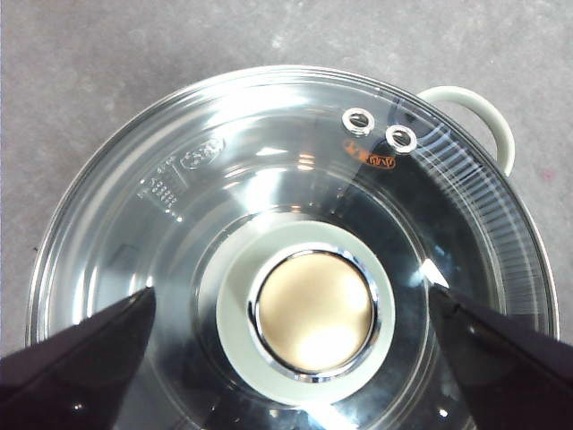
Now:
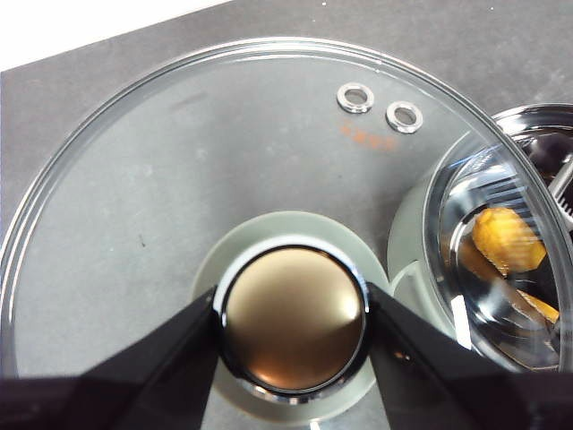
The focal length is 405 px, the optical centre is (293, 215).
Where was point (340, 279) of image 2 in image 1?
moved
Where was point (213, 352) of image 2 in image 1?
on the gripper
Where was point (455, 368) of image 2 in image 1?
on the gripper
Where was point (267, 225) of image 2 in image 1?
moved
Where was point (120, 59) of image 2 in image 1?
out of view
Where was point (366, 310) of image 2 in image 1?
on the gripper
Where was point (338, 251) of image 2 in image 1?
moved
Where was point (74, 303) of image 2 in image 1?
out of view
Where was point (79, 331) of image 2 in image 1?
out of view
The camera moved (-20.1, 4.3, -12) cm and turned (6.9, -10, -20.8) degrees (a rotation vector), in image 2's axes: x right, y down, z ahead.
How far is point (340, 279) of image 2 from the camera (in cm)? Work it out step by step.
Same point in image 1: it moved, so can't triangulate
Depth ≈ 10.9 cm
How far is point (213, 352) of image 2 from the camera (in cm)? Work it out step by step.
Same point in image 1: it moves with the camera, so can't triangulate
Depth ≈ 11.0 cm
